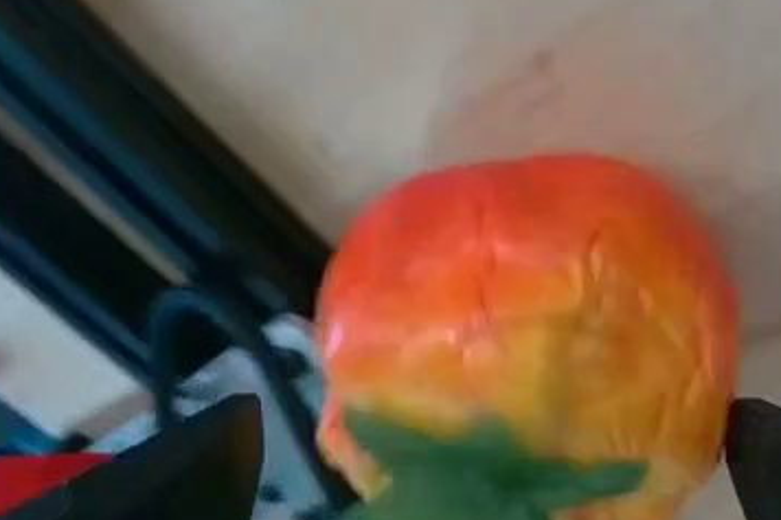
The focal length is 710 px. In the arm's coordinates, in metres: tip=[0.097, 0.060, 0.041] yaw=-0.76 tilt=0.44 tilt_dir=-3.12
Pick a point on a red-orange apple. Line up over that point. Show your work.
Red-orange apple: at (527, 349)
Going straight down, the gripper lands at: (559, 253)
Offset right in the image ≈ 0.003 m
Offset up in the image ≈ 0.021 m, after correcting for the viewing angle (in raw pixels, the point is below the landing spot)
Image right, in the arm's axes = (cos(yaw), sin(yaw)) = (cos(-0.76), sin(-0.76)) = (0.725, -0.689)
Image up, in the arm's axes = (-sin(yaw), cos(yaw)) = (0.689, 0.725)
Move = offset right × image right + offset up × image up = 0.003 × (0.725, -0.689) + 0.021 × (0.689, 0.725) = (0.017, 0.013) m
Goal = tip + move = (0.097, 0.060) + (0.017, 0.013) = (0.114, 0.073) m
Length of the move = √(0.017² + 0.013²) = 0.021 m
Lined up before the move (within 0.02 m)? 0.021 ≥ 0.02, so no
